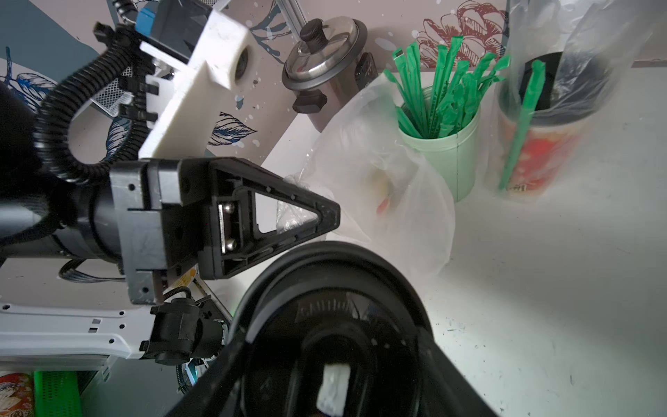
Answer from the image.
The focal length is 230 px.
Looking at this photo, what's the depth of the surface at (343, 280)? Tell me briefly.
Around 3.5 in.
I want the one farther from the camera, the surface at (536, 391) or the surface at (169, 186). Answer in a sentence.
It would be the surface at (536, 391).
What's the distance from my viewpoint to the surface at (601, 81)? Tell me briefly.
Depth: 7.6 in.
